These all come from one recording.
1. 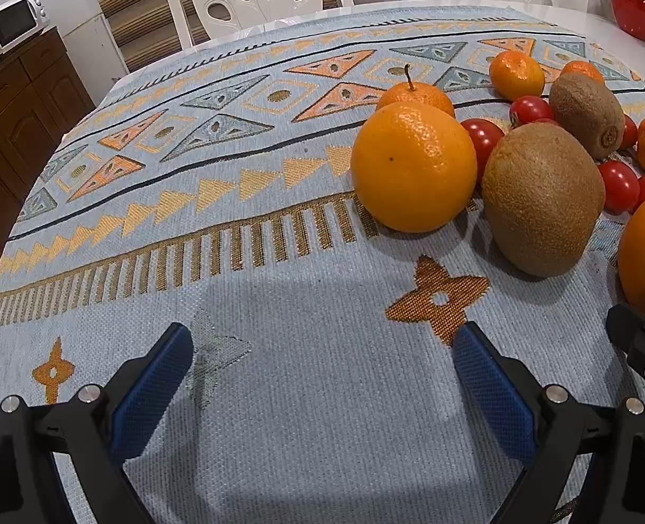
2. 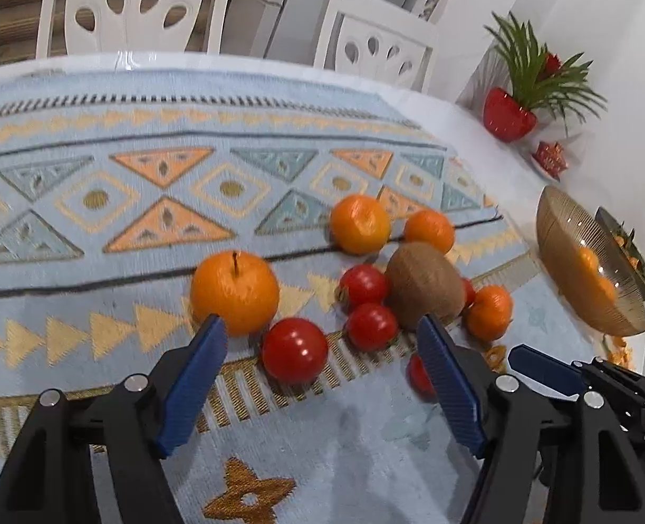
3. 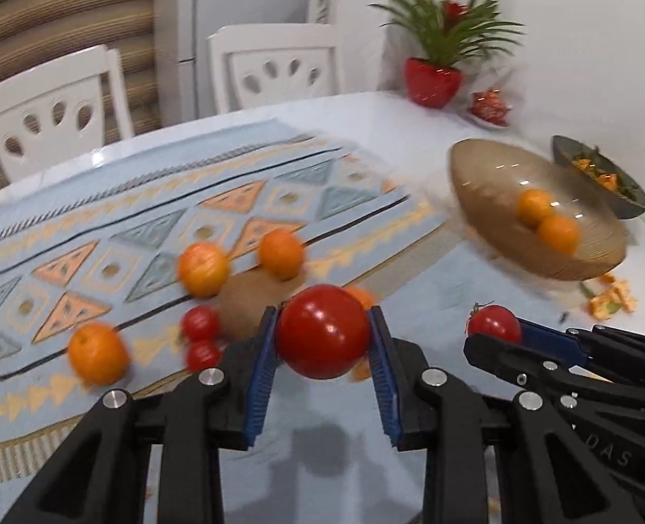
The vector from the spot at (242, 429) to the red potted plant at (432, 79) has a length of 807 mm.
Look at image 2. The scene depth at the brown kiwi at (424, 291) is 186 mm.
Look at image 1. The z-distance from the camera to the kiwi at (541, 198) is 92 mm.
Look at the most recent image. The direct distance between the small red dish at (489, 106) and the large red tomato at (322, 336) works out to 775 mm.
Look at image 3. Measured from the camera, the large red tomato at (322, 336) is 102 mm away.
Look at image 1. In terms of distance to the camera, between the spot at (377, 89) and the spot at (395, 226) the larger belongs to the spot at (377, 89).
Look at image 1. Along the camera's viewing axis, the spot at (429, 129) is 114 mm out.
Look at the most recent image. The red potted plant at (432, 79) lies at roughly 658 mm from the camera.
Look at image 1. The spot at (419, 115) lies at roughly 116 mm from the camera.
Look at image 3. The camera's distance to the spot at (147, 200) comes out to 325 mm.
